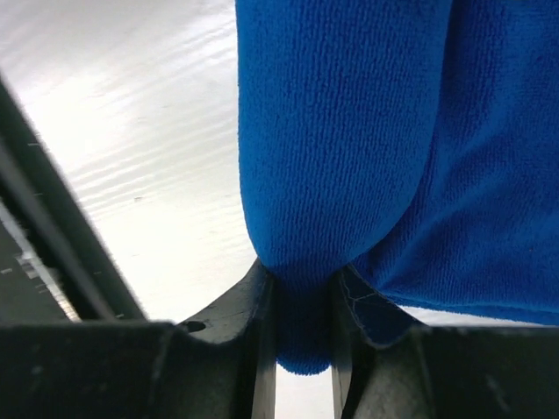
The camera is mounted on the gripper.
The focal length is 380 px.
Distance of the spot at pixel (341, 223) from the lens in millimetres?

about 103 millimetres

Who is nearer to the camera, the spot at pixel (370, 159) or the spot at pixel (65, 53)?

the spot at pixel (370, 159)

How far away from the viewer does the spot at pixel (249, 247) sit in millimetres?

about 176 millimetres

